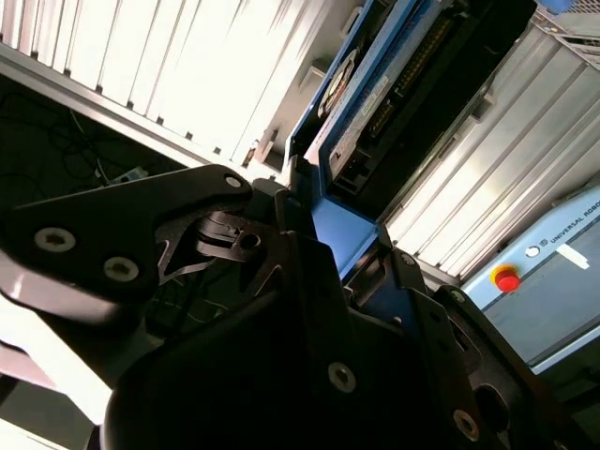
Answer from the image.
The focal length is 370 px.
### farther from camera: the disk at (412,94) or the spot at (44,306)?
The disk at (412,94).

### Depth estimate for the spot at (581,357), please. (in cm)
178 centimetres.

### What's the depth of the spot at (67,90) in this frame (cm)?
45 centimetres.

